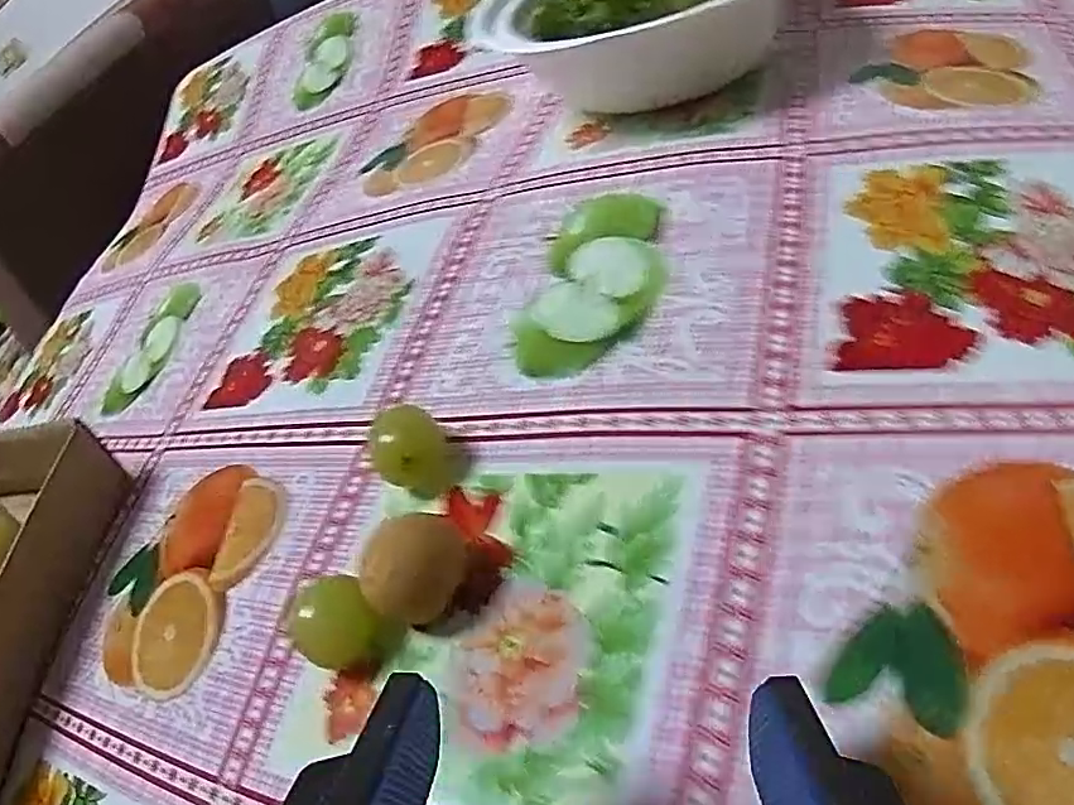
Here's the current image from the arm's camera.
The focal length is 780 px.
Do you know how wide the brown fruit near (412,567) is? 0.025 metres
For this image, determine the depth of the bowl. 0.259 metres
Find the distance between the brown fruit near (412,567) and the camera. 0.178 metres
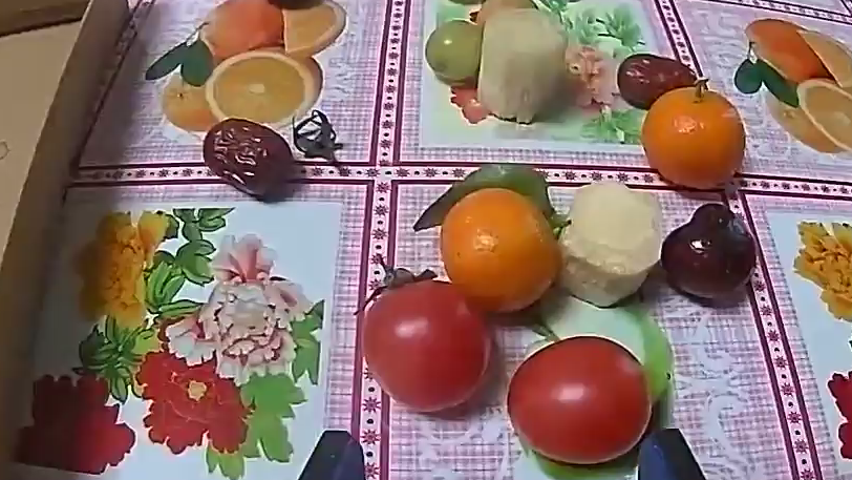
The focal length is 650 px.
Do you know how wide the red tomato near (581,405) is? 0.035 metres
For this image, determine the depth of the red tomato near (581,405). 0.149 metres
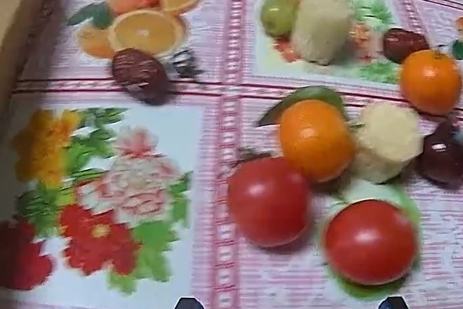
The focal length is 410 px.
For this image, determine the depth of the red tomato near (370,241). 0.140 metres
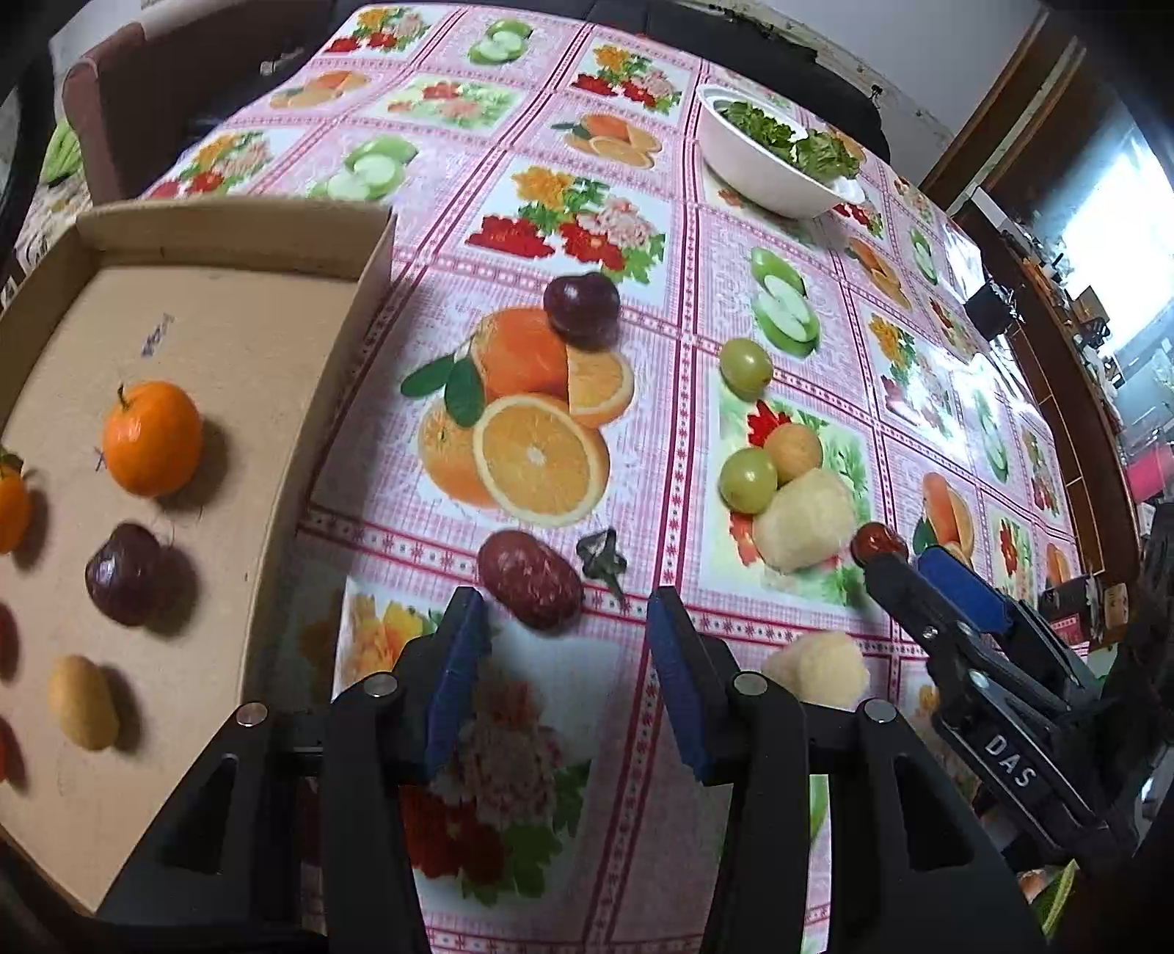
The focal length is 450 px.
For this image, determine the depth of the wrinkled red date near (540,588). 0.117 metres
